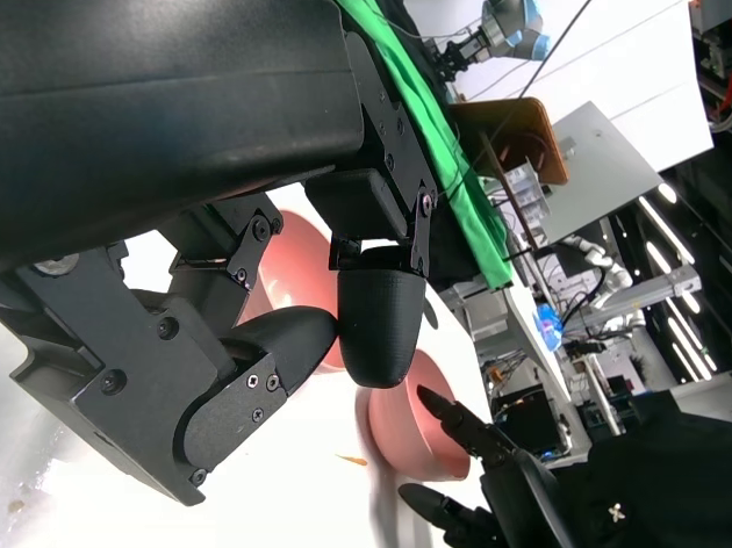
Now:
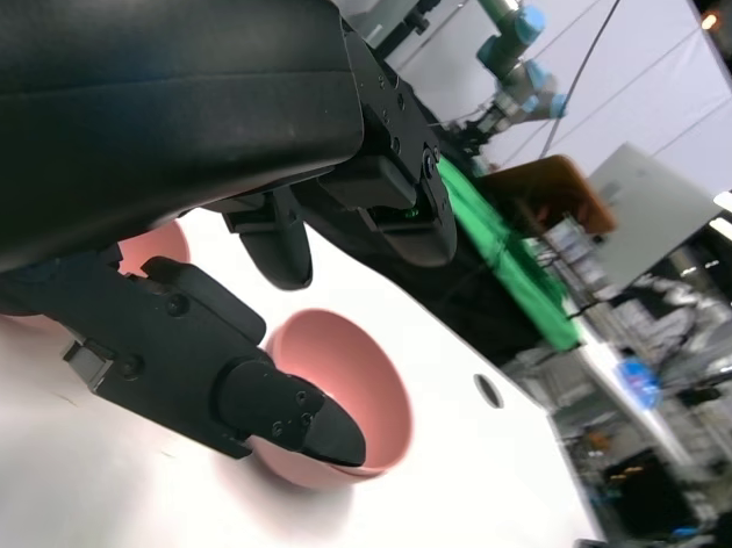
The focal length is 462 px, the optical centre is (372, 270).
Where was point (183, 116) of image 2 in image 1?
on the gripper
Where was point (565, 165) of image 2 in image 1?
[536, 109]
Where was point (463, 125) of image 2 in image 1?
[443, 46]
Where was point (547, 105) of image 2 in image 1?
[531, 44]
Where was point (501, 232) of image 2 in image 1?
[461, 165]
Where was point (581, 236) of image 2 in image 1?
[535, 183]
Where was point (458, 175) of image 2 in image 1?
[430, 97]
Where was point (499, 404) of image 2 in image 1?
[436, 326]
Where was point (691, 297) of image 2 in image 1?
[609, 260]
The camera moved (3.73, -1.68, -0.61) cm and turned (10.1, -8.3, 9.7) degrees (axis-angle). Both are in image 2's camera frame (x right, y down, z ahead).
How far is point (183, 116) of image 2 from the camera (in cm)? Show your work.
Match in image 1: it moves with the camera, so can't triangulate
Depth by eye: about 6.3 cm
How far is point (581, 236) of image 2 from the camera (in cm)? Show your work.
Match in image 1: (535, 183)
Lens distortion: small
Corrected for the turn = (535, 183) rotated by (-10.1, 8.3, -9.7) degrees = (599, 230)
Disparity in x = 599 - 581 = 18 px
Pixels from centre = 599 - 372 = 227 px
Depth = (focal length * move right - pixels from centre * move ahead) / disparity = (462 * 3.73 - 227 * (-0.61)) / 18 = (1723.26 - (-138.47)) / 18 = 1861.73 / 18 = 103.4 cm
